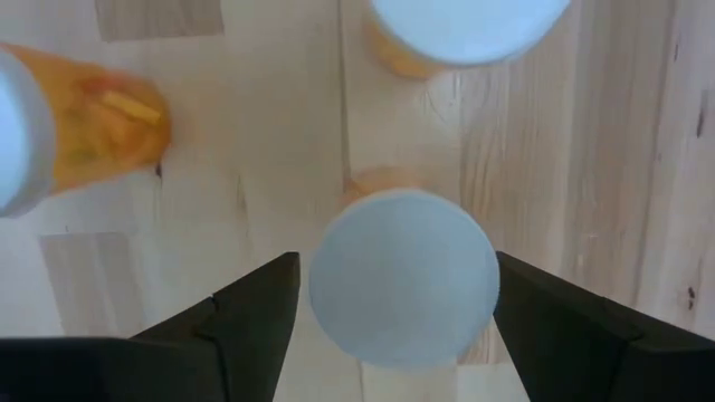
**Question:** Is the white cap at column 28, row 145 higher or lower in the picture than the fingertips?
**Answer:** higher

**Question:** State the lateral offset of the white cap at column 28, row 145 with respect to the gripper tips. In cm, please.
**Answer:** left 8.3 centimetres

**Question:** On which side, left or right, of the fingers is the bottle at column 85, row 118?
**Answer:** left

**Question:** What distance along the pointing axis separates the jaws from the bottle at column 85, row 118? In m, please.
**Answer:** 0.006 metres

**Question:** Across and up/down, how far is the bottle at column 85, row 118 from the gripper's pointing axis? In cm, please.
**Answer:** left 8.6 centimetres, up 4.3 centimetres

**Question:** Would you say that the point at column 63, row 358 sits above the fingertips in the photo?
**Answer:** no

